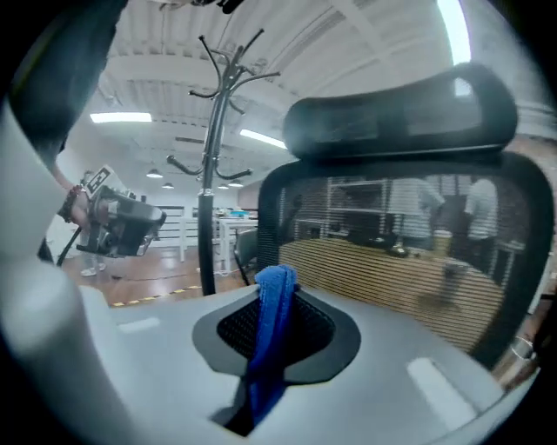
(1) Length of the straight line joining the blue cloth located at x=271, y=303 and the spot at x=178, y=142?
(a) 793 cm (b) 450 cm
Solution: (b) 450 cm
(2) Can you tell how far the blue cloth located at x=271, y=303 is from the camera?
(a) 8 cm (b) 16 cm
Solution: (a) 8 cm
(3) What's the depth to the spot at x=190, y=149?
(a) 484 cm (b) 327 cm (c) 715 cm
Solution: (b) 327 cm
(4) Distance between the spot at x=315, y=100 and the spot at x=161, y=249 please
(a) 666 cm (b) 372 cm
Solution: (b) 372 cm
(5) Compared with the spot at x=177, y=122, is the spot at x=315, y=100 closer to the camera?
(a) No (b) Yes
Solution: (b) Yes
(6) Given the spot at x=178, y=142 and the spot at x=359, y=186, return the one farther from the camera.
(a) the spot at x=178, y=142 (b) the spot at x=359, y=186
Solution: (a) the spot at x=178, y=142
